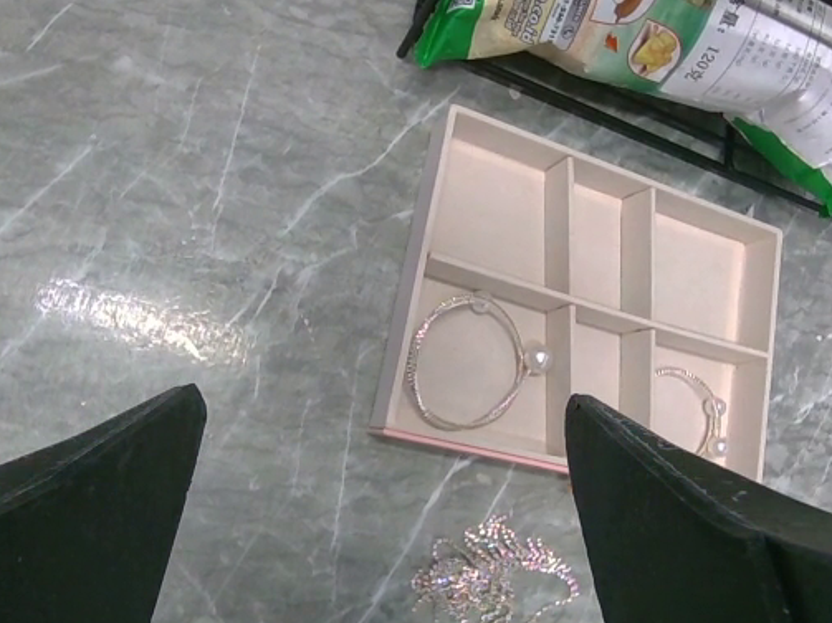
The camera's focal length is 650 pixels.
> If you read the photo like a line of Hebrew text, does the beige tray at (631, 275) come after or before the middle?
before
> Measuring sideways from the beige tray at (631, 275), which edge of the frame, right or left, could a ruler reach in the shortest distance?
right
